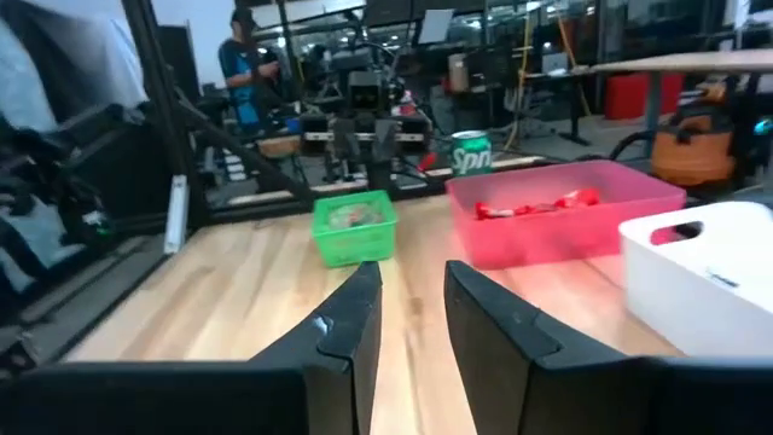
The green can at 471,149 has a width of 6.3 cm.
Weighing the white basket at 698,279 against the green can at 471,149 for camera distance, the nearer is the white basket.
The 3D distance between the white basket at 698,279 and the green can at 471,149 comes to 39.1 cm.
